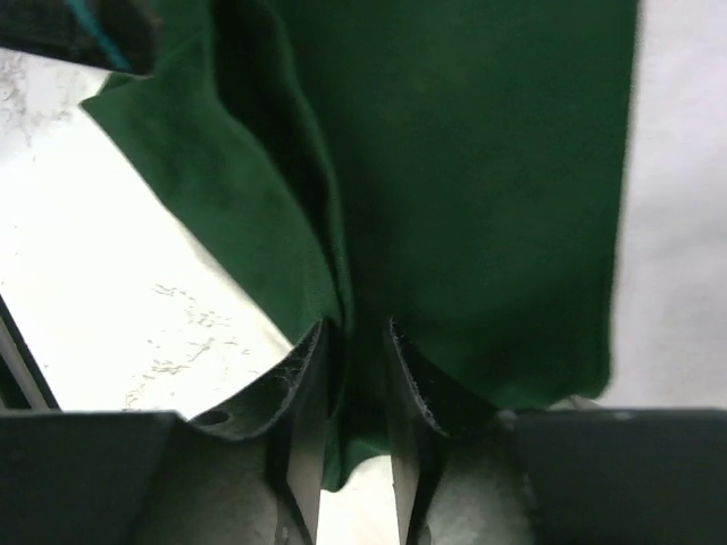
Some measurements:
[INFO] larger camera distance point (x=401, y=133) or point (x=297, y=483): point (x=401, y=133)
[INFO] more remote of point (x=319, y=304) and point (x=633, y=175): point (x=319, y=304)
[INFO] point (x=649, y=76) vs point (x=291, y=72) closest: point (x=649, y=76)
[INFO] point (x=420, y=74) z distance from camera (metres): 0.147
